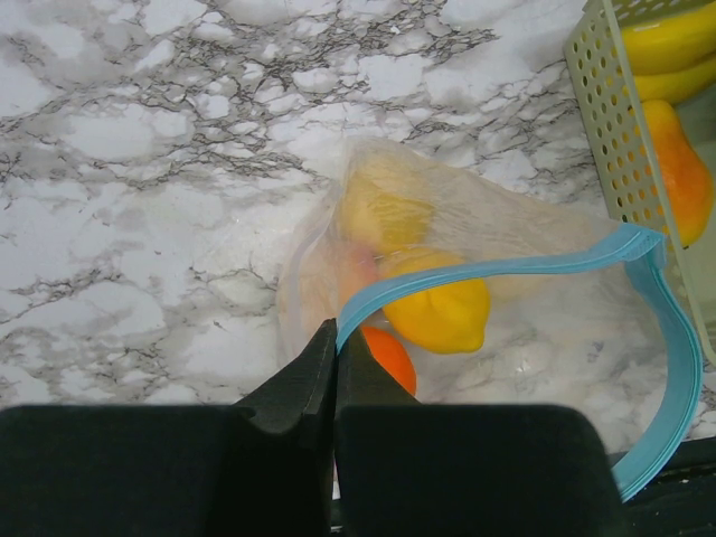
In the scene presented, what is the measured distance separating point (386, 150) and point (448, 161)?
0.179 ft

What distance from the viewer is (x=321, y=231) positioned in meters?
0.379

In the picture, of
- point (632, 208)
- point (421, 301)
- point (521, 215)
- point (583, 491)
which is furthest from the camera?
point (521, 215)

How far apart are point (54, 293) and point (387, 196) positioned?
1.011ft

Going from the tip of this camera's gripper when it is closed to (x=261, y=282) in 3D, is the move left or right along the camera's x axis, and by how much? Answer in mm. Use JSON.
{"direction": "left", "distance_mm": 81}

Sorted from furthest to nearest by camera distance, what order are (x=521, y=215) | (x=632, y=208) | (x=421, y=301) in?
(x=521, y=215), (x=632, y=208), (x=421, y=301)

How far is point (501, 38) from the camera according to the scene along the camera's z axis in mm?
384

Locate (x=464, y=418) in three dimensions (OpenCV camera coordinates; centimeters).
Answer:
(0.8, 1.1, 3.3)

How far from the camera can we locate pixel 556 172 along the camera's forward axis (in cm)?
38.1

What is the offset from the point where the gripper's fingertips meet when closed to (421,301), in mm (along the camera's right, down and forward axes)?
(45, -1, 130)

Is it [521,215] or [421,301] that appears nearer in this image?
[421,301]

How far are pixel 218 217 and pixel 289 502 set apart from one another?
1.173 feet

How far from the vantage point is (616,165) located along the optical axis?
13.46 inches

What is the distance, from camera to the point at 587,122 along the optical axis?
369mm

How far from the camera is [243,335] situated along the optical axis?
384 mm

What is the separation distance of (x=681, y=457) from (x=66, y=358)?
1.792 feet

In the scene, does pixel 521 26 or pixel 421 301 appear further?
pixel 521 26

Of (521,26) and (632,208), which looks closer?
(632,208)

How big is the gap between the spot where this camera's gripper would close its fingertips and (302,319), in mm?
229

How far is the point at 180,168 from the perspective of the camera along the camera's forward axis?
38.8 cm

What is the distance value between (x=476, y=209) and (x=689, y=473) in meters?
0.294

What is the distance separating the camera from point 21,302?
0.388 m

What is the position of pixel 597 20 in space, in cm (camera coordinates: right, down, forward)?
(17.1, -18.3, 31.3)

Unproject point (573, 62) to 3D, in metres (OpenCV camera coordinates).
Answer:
(0.178, -0.178, 0.366)

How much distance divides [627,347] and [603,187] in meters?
0.140

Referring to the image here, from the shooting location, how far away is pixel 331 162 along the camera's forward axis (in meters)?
0.385

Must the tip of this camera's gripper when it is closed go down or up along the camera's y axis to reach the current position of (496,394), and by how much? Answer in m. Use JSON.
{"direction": "down", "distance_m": 0.085}
